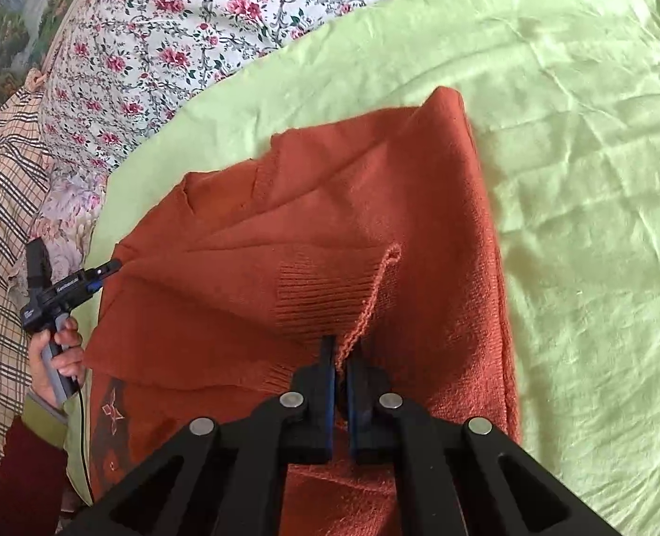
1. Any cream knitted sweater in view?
No
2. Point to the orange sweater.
(321, 222)
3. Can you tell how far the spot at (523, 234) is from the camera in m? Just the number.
0.11
